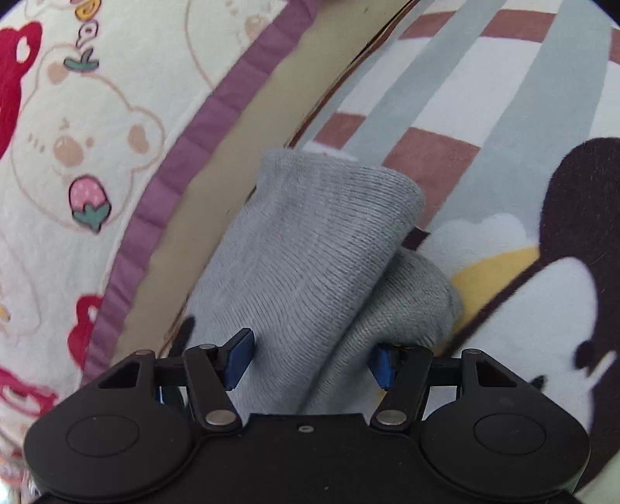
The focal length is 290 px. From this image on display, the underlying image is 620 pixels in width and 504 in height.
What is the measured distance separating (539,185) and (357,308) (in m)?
0.116

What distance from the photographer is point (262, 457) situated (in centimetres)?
4.6

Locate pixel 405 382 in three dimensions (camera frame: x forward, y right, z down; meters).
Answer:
(0.070, 0.027, 0.029)

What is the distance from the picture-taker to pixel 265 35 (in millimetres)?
245

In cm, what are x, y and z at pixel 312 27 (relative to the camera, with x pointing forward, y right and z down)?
(25.7, 0.8, -29.1)

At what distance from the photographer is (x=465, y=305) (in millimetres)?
122

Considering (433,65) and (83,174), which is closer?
(433,65)

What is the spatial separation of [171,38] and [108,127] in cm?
12.1

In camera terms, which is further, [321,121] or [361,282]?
[321,121]

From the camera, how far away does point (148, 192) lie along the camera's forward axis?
0.300 m

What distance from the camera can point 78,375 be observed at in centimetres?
38.7

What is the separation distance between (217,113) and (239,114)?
0.082 ft

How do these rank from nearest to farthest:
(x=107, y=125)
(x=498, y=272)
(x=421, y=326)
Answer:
(x=421, y=326), (x=498, y=272), (x=107, y=125)

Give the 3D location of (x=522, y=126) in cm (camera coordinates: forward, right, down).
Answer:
(12.1, 12.9, -8.7)

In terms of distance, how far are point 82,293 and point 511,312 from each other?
465 mm

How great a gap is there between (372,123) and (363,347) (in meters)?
0.207

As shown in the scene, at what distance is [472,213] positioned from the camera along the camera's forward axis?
0.444 feet

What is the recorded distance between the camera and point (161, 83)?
239 mm

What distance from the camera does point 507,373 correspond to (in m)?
0.067

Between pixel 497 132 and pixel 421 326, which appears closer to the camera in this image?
pixel 421 326

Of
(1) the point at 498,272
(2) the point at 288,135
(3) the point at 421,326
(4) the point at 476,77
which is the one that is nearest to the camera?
(3) the point at 421,326

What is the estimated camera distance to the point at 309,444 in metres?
0.050

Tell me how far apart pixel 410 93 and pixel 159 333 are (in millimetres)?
459
